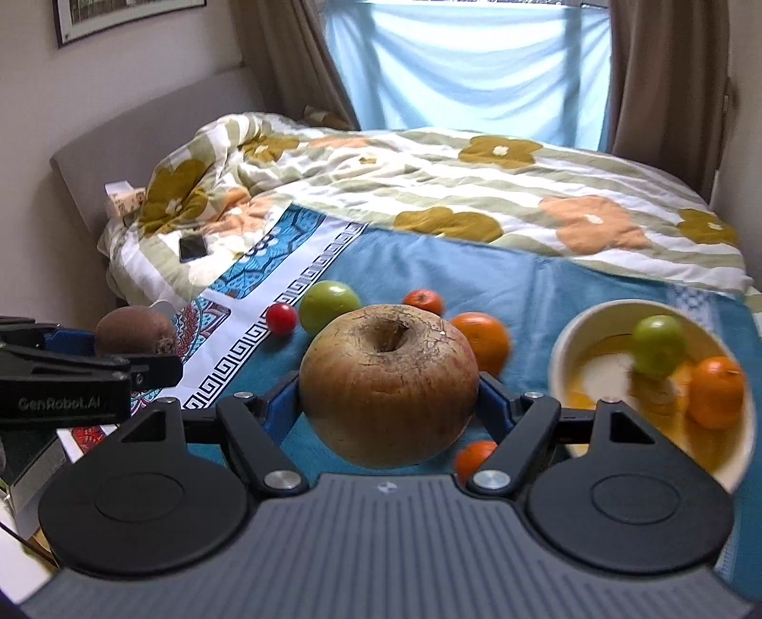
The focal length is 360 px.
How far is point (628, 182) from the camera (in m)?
0.873
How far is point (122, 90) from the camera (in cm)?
90.9
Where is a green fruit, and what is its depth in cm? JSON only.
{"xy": [657, 351], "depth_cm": 21.5}
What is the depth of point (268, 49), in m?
1.406
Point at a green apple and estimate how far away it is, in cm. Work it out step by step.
Position in the image: (326, 299)
Edges: (299, 318), (350, 288)
Size in the image = sqrt((350 - 299)^2 + (318 - 288)^2) = 59 px
Real size: about 5.3 cm
Depth = focal length * real size / size in the image = 360 * 5.3 / 59 = 32.3 cm
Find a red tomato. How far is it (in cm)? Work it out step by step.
Position in the image: (281, 319)
Edges: (281, 303), (281, 335)
Size in the image = 335 - 303 = 32 px
Real size: about 3.0 cm
Depth = focal length * real size / size in the image = 360 * 3.0 / 32 = 33.8 cm
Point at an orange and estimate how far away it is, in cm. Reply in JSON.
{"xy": [488, 338], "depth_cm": 25.0}
